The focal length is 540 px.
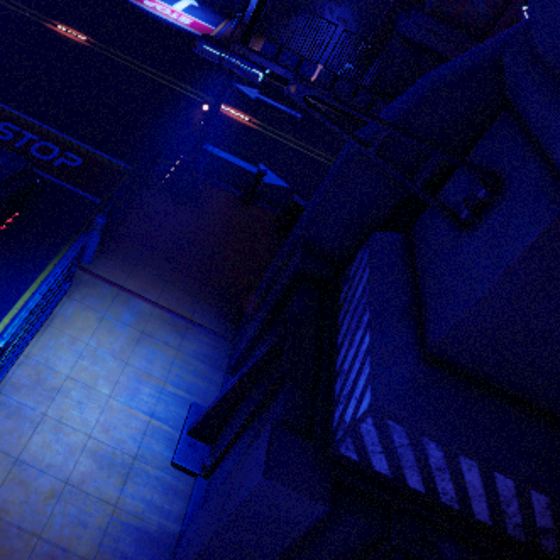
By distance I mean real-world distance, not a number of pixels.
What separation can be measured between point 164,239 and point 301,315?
16.3 feet

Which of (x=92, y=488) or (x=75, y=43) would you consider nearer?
(x=92, y=488)

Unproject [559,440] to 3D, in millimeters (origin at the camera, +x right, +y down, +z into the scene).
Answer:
(2578, 1437, 5725)

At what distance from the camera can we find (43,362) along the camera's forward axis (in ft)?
26.8

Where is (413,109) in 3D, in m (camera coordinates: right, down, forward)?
(1.77, -2.32, 7.22)

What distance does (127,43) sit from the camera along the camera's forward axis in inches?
713

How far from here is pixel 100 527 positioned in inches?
281

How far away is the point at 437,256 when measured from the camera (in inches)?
238

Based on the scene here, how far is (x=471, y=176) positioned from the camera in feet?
20.0

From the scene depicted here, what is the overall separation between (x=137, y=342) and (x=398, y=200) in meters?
4.88

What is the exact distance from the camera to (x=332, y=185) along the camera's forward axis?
8.12 meters

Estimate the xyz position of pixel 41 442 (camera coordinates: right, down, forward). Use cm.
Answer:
(-325, 215, 742)

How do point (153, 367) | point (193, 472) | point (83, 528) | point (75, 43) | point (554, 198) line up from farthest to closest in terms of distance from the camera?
point (75, 43) → point (153, 367) → point (193, 472) → point (83, 528) → point (554, 198)

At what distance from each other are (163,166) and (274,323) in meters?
6.59

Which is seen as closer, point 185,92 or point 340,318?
point 340,318

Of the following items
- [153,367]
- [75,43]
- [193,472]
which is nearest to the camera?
[193,472]

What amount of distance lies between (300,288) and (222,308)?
3192 millimetres

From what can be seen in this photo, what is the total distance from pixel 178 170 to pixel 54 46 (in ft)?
24.2

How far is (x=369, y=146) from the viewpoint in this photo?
17.5ft

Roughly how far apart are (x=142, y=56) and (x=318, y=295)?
1382 cm

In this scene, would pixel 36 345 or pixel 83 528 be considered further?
pixel 36 345

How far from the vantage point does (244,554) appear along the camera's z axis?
247 inches

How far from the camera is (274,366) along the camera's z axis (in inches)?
266
